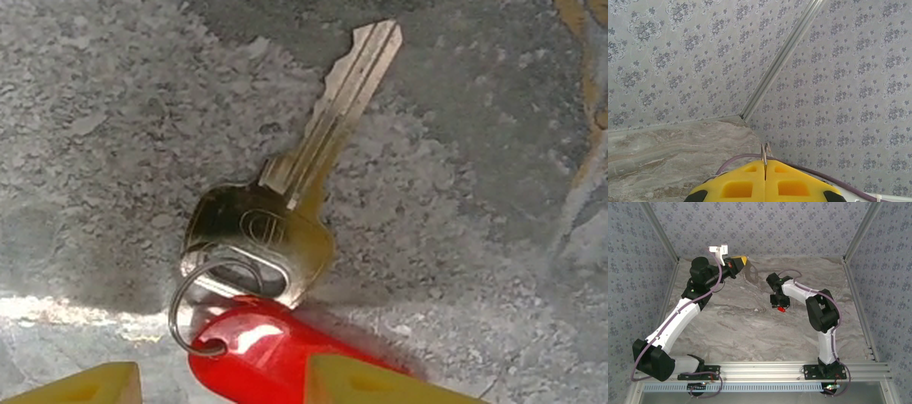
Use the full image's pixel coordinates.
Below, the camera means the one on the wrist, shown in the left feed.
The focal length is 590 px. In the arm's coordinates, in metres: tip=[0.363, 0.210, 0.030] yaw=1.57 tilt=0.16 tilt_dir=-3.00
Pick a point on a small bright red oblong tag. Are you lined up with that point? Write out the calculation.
Small bright red oblong tag: at (272, 356)
Going straight down, the gripper lands at: (223, 340)
Offset right in the image ≈ 0.009 m
Offset up in the image ≈ -0.004 m
Image right, in the arm's axes = (cos(yaw), sin(yaw)) = (cos(1.57), sin(1.57)) = (0.001, 1.000)
Image up, in the arm's axes = (-sin(yaw), cos(yaw)) = (-1.000, 0.001)
Move = offset right × image right + offset up × image up = 0.009 × (0.001, 1.000) + (-0.004) × (-1.000, 0.001) = (0.004, 0.009) m
New position = tip + move = (0.363, 0.210) + (0.004, 0.009) = (0.367, 0.219) m
Distance to move = √(0.004² + 0.009²) = 0.010 m
Lined up (within 0.02 m)? 0.010 < 0.02, so yes
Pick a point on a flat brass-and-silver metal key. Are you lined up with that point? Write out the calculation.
Flat brass-and-silver metal key: at (298, 196)
Going straight down, the gripper lands at: (223, 340)
Offset right in the image ≈ 0.013 m
Offset up in the image ≈ 0.026 m
Image right, in the arm's axes = (cos(yaw), sin(yaw)) = (cos(1.57), sin(1.57)) = (0.001, 1.000)
Image up, in the arm's axes = (-sin(yaw), cos(yaw)) = (-1.000, 0.001)
Move = offset right × image right + offset up × image up = 0.013 × (0.001, 1.000) + 0.026 × (-1.000, 0.001) = (-0.026, 0.013) m
New position = tip + move = (0.363, 0.210) + (-0.026, 0.013) = (0.337, 0.223) m
Distance to move = √((-0.026)² + 0.013²) = 0.029 m
Lined up (within 0.02 m)? 0.029 ≥ 0.02, so no
